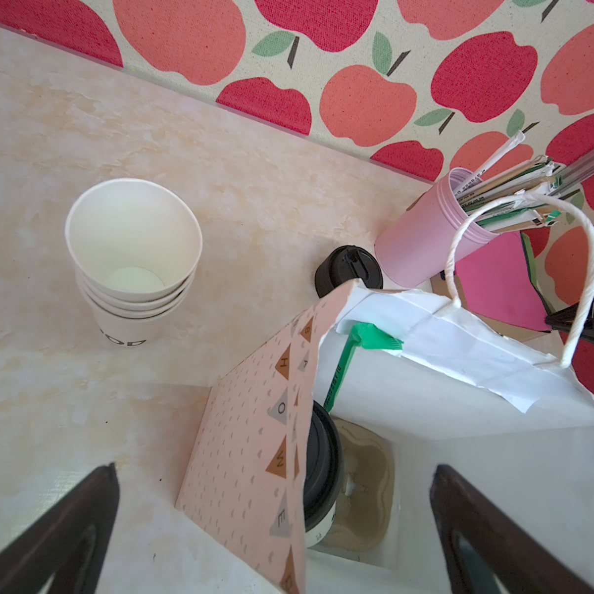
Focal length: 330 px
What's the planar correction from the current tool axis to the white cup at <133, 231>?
Left by 118 mm, then up by 3 mm.

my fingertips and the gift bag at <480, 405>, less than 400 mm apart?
Yes.

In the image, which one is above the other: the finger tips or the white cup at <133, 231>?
The white cup at <133, 231>.

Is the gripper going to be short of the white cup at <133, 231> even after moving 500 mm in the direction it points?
No.

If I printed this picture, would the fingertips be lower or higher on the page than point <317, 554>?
Higher.

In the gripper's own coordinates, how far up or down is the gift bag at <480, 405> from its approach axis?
Down by 91 mm.

